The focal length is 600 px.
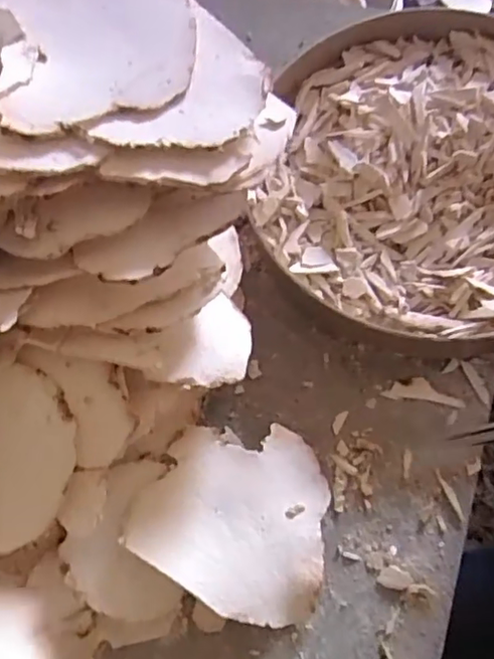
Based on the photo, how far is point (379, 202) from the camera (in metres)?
0.493

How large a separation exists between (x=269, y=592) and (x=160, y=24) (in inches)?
14.67

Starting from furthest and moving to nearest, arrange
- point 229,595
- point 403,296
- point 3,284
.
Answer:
point 403,296 > point 229,595 > point 3,284

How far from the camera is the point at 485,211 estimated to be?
48.1 centimetres

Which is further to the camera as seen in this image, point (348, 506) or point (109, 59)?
point (348, 506)

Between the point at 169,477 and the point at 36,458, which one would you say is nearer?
the point at 36,458

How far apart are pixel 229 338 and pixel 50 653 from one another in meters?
0.217

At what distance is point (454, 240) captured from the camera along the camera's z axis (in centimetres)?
47.5

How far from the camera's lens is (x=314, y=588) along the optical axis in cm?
40.2

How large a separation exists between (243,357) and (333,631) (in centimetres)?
19.6

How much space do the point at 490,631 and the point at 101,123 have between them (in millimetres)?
503

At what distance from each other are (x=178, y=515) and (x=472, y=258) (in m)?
0.294

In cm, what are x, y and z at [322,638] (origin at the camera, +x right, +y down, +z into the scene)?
(5.2, 21.0, 40.0)

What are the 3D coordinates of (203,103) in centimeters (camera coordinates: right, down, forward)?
(-2.5, -13.4, 36.4)

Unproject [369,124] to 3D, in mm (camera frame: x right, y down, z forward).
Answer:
(102, -169, 503)

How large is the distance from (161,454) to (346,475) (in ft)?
0.446

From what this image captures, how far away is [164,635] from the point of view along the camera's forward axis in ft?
1.346

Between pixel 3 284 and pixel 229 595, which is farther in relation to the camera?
pixel 229 595

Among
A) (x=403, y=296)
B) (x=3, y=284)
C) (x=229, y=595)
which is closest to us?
(x=3, y=284)

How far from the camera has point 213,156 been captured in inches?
13.73

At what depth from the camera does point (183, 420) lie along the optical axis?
42.5 cm

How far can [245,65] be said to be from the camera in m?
0.378

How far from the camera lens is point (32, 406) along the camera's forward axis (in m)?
0.370
